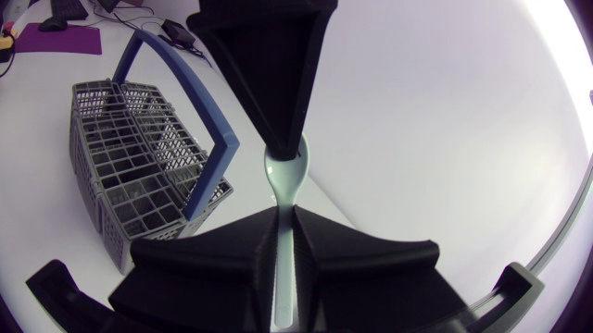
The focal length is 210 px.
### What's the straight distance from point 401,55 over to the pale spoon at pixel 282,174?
The actual distance between point 401,55 and the pale spoon at pixel 282,174 is close to 69.5 cm.

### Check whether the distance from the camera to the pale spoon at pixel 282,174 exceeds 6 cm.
Yep.

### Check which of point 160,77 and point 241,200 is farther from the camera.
Looking at point 160,77 and point 241,200, the one further back is point 160,77.

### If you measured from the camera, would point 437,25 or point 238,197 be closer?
Comparing point 437,25 with point 238,197, the nearer to the camera is point 238,197.

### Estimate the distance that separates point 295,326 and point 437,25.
From point 295,326 to point 437,25 it is 92.4 cm.

